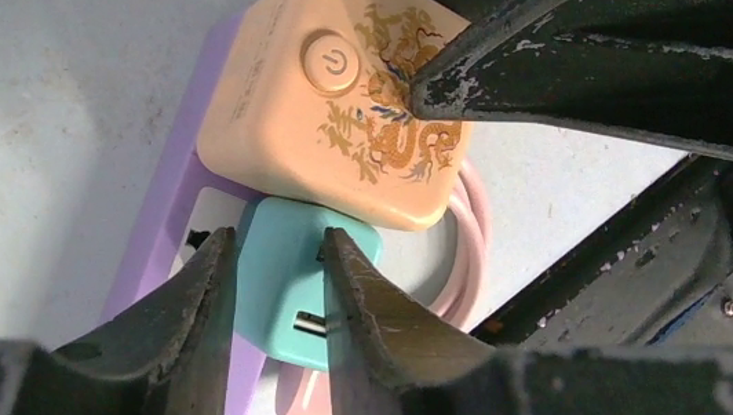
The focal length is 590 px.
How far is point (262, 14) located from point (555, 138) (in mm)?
205

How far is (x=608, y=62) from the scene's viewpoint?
0.13 meters

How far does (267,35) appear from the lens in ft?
0.45

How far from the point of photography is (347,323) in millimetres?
93

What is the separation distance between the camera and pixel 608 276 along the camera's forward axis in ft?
1.11

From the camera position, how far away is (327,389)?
0.675ft

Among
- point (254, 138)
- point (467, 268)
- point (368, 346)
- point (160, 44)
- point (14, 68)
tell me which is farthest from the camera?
point (467, 268)

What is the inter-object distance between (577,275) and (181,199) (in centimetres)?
22.7

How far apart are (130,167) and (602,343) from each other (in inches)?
10.39

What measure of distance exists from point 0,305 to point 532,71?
168 mm

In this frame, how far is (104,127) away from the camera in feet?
0.62

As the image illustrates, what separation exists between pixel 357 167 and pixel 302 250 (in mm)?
26

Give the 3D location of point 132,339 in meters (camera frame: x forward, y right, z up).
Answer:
(0.078, -0.032, -0.018)

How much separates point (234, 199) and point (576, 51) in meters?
0.10

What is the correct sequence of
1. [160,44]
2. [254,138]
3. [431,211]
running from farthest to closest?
[160,44] → [431,211] → [254,138]

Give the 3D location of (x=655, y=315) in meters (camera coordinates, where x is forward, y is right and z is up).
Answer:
(0.361, 0.161, -0.060)

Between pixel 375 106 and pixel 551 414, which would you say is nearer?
pixel 551 414

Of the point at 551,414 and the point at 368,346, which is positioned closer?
the point at 551,414

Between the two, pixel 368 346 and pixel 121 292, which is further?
pixel 121 292

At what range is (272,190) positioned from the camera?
0.505 ft

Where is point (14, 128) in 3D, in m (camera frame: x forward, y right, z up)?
(0.173, -0.112, 0.025)

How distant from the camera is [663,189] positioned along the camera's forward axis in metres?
0.37

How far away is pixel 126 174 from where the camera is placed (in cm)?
19.4
